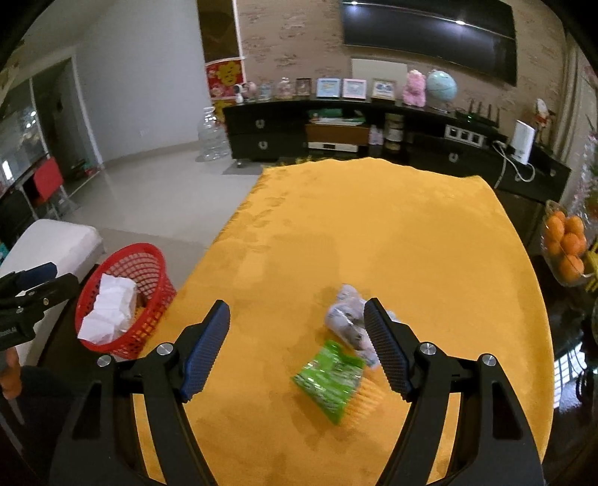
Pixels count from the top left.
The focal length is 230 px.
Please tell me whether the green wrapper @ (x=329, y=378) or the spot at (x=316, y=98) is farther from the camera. the spot at (x=316, y=98)
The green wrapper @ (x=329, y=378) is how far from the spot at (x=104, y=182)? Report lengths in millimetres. 2828 millimetres
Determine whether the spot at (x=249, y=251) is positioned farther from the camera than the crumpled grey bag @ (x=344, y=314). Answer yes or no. yes
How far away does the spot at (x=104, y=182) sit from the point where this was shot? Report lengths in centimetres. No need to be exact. 181 centimetres
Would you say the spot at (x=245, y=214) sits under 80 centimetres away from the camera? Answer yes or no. yes
